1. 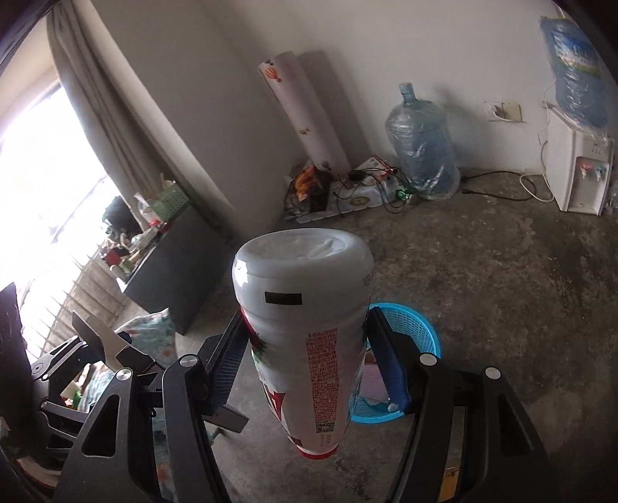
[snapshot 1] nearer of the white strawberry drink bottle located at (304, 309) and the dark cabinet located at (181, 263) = white strawberry drink bottle
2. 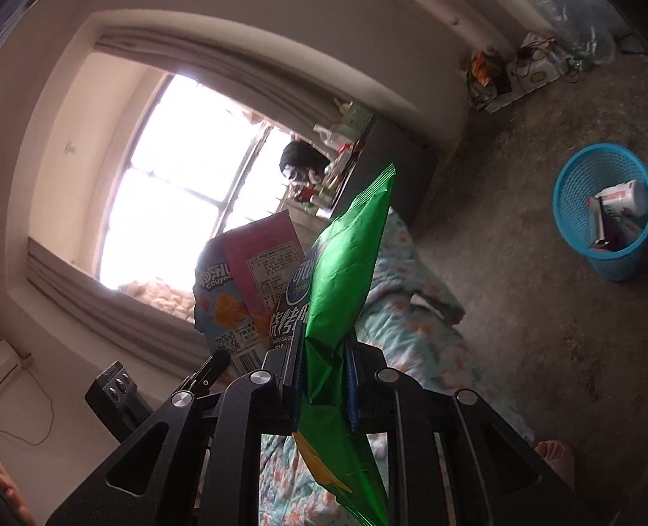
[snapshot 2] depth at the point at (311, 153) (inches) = 63.3
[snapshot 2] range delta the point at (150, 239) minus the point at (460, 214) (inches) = 58.5
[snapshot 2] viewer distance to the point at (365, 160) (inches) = 45.5
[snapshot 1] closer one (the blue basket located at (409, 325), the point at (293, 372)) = point at (293, 372)
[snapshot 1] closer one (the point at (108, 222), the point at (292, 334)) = point at (292, 334)
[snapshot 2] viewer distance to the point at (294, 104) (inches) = 50.5
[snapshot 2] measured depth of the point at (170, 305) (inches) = 79.8
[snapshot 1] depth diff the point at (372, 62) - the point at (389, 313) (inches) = 11.6
